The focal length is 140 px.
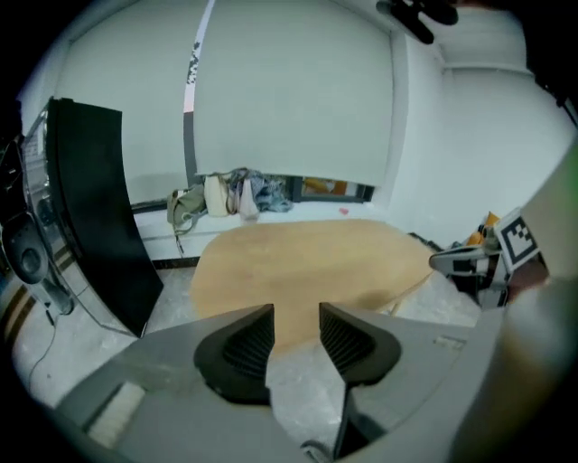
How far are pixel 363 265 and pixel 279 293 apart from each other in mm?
267

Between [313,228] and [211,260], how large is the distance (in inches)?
16.45

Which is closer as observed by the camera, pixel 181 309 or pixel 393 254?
pixel 393 254

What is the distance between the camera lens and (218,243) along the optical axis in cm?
43.4

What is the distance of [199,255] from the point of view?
0.86 m

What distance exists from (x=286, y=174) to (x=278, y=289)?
92.9cm

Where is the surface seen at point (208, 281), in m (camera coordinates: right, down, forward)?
(-0.202, 0.118, 0.290)

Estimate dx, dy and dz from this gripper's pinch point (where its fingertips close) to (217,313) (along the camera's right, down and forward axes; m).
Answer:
(-0.154, 0.104, 0.114)

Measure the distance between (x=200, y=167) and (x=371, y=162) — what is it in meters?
1.45

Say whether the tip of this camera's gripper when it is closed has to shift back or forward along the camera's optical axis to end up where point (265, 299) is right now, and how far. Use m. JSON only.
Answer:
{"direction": "forward", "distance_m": 0.156}

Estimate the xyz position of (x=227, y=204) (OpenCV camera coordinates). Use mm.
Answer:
(-394, -172, 777)

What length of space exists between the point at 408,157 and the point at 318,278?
59.78 inches

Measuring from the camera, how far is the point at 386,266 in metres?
0.38

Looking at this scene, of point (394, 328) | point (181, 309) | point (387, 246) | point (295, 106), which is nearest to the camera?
point (394, 328)

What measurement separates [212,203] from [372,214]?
4.261 ft

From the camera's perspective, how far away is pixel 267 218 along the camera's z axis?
88.0 cm

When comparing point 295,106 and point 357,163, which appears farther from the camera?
point 357,163

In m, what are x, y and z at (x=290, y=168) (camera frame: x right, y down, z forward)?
(-0.010, -0.497, 0.991)

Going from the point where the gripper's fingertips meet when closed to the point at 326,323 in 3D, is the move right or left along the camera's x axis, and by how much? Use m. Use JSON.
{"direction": "right", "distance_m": 0.020}

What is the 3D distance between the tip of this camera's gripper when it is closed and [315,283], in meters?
0.22

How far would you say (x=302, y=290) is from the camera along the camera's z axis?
295 mm

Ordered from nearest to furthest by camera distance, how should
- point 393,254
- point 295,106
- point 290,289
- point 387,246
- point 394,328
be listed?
1. point 394,328
2. point 290,289
3. point 393,254
4. point 387,246
5. point 295,106

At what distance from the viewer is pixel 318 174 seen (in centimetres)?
105.3

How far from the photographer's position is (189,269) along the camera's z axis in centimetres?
87.1

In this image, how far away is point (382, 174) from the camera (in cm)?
114.5

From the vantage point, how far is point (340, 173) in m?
1.07
